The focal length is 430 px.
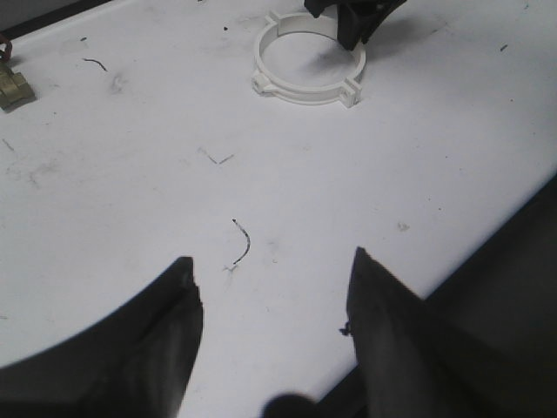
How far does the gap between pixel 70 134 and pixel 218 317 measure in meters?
0.23

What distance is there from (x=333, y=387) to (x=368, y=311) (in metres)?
0.23

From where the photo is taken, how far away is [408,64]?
0.49m

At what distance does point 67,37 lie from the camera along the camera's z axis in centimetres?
49.0

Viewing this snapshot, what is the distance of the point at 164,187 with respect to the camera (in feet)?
1.28

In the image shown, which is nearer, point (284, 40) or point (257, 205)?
point (257, 205)

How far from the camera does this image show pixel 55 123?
424 mm

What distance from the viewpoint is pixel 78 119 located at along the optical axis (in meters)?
0.43

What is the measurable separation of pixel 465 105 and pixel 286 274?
27.6 cm

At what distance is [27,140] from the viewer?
1.352 ft

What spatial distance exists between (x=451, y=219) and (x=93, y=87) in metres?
0.38

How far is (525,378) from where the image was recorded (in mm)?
66

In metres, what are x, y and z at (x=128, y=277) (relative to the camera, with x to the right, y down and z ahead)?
(-0.121, 0.070, 0.345)

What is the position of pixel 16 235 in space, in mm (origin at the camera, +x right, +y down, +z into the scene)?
(-219, 38, 360)

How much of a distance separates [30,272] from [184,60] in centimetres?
26.7

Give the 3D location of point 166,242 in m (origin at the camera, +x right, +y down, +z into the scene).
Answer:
(-0.096, 0.045, 0.363)

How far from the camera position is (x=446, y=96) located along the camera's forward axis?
0.47 metres

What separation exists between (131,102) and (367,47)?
0.905 feet

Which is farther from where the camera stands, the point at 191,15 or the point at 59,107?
the point at 191,15

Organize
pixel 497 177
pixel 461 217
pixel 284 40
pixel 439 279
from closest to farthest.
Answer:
pixel 439 279
pixel 461 217
pixel 497 177
pixel 284 40

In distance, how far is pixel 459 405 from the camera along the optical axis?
65mm

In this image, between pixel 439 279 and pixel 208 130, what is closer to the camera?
pixel 439 279

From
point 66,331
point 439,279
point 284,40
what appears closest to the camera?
point 66,331
